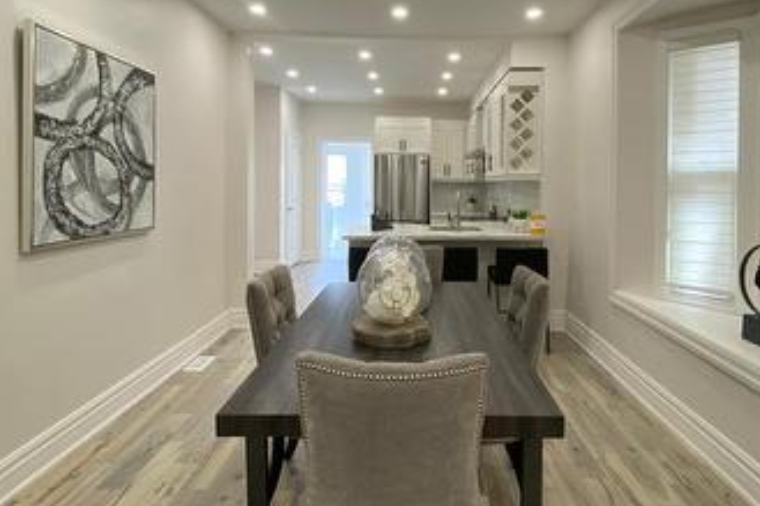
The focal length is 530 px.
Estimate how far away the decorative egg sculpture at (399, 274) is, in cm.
199.6
